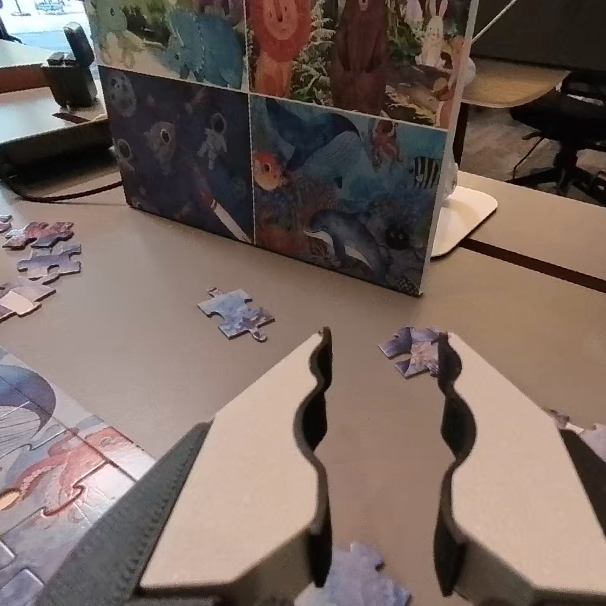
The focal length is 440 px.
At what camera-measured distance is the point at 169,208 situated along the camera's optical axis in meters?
0.440

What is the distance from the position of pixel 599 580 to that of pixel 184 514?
66 mm

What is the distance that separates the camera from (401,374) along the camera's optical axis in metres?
0.255

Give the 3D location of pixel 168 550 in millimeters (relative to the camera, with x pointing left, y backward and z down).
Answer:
(20, -67, 39)

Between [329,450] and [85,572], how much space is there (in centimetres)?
15.9

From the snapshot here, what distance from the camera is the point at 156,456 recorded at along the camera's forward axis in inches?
8.73

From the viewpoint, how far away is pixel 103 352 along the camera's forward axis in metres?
0.293

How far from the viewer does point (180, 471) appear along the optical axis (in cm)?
8.3

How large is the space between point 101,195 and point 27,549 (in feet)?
1.239

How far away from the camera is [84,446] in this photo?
0.759 ft

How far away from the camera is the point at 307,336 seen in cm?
29.3

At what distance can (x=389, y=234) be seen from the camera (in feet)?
1.038

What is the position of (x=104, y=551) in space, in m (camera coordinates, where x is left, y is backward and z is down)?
(0.030, -0.069, 0.039)

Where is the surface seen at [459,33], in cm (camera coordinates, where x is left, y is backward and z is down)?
(-8.9, -25.1, -14.2)

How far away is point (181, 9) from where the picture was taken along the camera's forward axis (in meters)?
0.360
